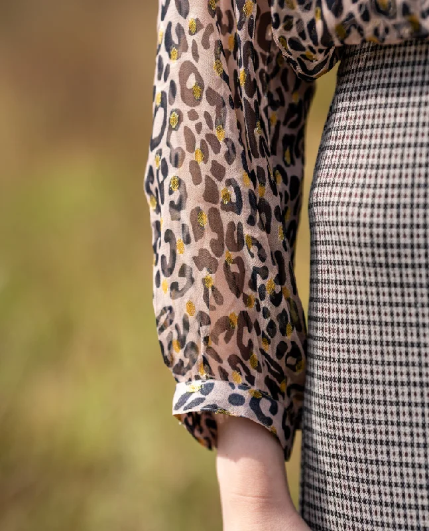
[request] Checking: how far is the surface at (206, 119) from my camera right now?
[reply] I'd estimate 70.3 centimetres.
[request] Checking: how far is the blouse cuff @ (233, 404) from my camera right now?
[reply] I'd estimate 67.8 centimetres.
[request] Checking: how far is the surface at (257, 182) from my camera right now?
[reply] I'd estimate 71.6 centimetres.
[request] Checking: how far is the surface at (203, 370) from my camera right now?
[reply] I'd estimate 69.0 centimetres.
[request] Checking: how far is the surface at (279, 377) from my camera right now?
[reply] I'd estimate 71.6 centimetres.
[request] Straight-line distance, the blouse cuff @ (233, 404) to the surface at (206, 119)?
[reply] That's roughly 22.6 centimetres.
